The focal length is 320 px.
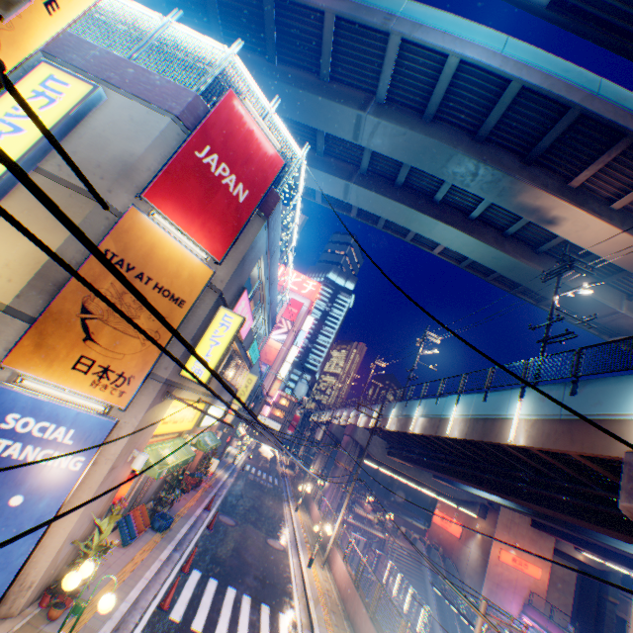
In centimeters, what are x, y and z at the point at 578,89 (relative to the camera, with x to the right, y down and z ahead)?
(1255, -1089, 1519)

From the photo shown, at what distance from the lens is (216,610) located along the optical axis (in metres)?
10.7

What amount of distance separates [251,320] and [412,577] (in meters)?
33.9

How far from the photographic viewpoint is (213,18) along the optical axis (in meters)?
18.5

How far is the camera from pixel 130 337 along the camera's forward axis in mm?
7922

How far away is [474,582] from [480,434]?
2854 centimetres

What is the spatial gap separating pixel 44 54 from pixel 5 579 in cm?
1260

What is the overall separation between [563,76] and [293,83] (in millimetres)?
13943

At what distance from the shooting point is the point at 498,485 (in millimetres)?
17266

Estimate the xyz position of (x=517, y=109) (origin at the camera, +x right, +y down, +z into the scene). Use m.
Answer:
(10.28, -10.59, 16.17)

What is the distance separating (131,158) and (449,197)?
2088 cm

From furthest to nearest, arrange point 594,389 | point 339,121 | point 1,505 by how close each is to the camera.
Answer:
point 339,121, point 594,389, point 1,505

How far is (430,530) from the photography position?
42.6 m

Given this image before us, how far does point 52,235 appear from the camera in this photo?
6977 mm

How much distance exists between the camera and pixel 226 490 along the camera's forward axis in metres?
24.5

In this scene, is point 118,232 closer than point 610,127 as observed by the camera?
Yes

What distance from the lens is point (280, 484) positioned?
37.0 metres

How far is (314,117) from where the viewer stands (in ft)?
64.8

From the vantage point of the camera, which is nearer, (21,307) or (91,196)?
(21,307)

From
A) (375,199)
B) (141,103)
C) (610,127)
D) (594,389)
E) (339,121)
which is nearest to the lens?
(141,103)

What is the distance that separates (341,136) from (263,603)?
24.2 meters

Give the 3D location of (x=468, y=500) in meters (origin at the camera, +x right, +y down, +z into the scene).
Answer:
(16.80, 20.42, 35.03)

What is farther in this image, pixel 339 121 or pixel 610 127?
pixel 339 121
